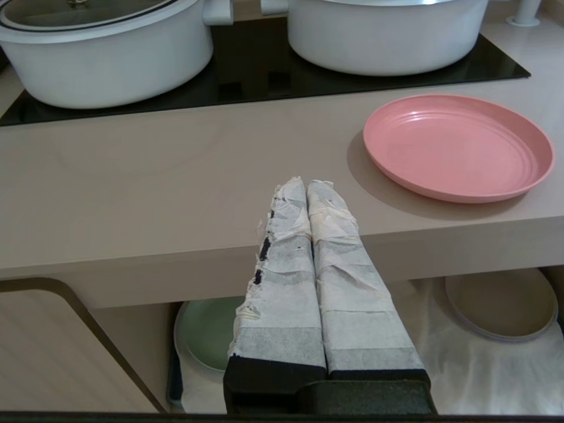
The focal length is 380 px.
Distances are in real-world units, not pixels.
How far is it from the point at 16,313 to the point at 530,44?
2.807 ft

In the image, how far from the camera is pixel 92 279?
38.8cm

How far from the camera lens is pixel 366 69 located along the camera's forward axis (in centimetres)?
57.8

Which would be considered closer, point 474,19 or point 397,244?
point 397,244

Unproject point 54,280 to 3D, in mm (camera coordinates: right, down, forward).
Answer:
(-235, 71, 386)

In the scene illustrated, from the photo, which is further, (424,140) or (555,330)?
(555,330)

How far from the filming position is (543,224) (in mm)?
384

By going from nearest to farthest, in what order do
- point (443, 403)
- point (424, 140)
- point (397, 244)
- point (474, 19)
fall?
point (397, 244)
point (424, 140)
point (474, 19)
point (443, 403)

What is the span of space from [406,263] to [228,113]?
317mm

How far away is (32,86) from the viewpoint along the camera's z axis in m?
0.56

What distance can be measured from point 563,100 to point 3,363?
825 mm

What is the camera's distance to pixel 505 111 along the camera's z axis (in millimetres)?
471

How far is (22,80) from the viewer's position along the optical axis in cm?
56.0

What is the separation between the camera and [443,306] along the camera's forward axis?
2.502 feet

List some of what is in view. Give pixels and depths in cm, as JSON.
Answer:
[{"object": "green plate", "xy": [211, 332], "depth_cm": 76.2}, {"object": "beige plate", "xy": [503, 303], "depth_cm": 75.7}]

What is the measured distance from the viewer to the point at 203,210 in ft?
1.33

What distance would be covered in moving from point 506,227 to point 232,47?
1.792 ft

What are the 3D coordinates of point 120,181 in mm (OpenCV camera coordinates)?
(-192, -35, 449)
